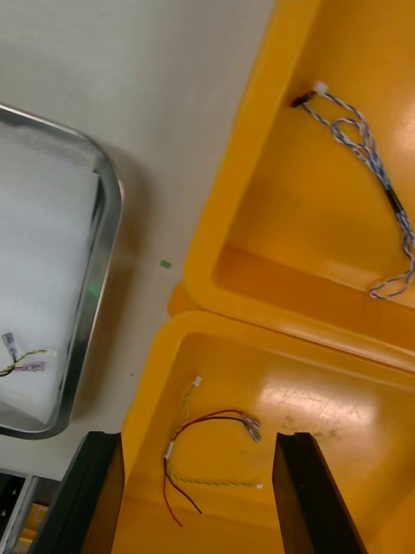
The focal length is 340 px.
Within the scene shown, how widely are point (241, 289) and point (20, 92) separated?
7.11 inches

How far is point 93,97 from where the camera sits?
20.8 cm

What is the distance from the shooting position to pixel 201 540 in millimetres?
355

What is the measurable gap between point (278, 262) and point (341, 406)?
15.8 centimetres

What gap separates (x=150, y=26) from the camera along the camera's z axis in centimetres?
19.2

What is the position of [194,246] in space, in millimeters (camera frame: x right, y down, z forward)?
(-3, -16, 178)

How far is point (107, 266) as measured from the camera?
0.724ft

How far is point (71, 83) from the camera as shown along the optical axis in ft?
0.671

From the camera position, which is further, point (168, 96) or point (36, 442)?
point (36, 442)

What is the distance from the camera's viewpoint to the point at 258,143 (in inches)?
6.12

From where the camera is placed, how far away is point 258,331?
0.201 metres

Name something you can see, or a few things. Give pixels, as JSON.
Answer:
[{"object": "spare cable", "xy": [221, 418]}]

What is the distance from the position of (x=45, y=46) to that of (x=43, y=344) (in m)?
0.210

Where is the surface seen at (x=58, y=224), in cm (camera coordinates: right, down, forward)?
(-9.9, -3.6, 23.6)

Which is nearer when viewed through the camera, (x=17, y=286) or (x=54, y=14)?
(x=54, y=14)

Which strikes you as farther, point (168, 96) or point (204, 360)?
point (204, 360)

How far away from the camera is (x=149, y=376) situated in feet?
0.705

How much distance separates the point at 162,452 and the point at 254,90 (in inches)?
12.67
